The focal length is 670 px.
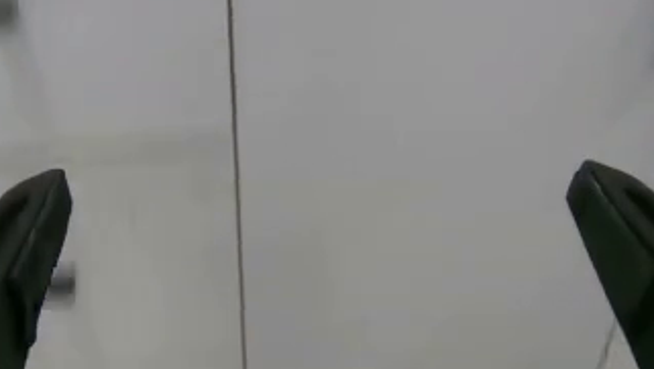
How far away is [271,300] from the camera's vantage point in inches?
22.76

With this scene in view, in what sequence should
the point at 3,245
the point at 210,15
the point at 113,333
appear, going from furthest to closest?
the point at 113,333 → the point at 210,15 → the point at 3,245

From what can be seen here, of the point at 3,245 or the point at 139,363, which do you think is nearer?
the point at 3,245

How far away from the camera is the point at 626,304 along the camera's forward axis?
115mm

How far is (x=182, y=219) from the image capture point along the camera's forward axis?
51.8 centimetres

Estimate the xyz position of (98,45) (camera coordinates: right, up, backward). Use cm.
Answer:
(-15.3, 9.3, -44.1)

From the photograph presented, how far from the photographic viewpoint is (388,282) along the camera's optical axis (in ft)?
1.98

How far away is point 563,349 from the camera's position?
2.332ft

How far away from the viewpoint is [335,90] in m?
0.50

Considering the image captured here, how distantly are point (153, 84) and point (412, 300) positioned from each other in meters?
0.31

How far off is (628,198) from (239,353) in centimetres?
51.8

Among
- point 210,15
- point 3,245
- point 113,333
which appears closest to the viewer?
point 3,245

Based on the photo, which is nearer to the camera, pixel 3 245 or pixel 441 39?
pixel 3 245

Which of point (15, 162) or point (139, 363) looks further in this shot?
point (139, 363)

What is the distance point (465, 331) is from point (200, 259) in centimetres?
28.0

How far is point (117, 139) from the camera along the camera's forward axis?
0.47 metres

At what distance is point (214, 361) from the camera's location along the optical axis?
0.59 meters

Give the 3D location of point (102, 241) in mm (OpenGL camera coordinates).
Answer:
(-177, -45, -509)

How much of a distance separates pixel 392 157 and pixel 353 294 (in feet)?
0.45

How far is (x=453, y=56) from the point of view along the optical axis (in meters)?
0.51

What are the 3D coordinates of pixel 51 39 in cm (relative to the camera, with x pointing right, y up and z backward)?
(-18.2, 9.5, -43.3)

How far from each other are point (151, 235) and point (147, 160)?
0.07 m

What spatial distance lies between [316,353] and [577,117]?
309mm
